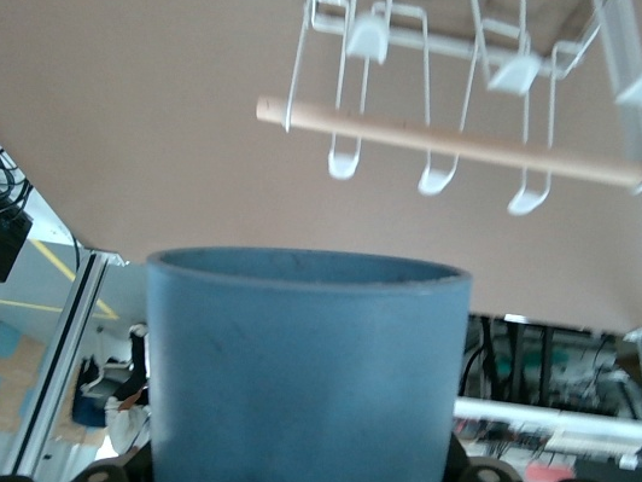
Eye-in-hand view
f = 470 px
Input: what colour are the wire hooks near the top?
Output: white
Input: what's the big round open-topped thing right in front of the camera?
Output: It looks like a plastic cup.
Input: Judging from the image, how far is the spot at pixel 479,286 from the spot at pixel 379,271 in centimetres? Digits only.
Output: 75.3
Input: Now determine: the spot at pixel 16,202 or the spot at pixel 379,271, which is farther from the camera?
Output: spot at pixel 16,202
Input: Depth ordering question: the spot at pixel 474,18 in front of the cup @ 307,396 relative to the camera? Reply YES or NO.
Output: NO.
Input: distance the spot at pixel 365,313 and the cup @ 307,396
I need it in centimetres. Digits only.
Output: 1.8
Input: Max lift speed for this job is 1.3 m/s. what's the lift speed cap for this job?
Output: 1.3 m/s
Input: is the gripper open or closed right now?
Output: It looks open, with the jaws spread to either side of the object in front of it.
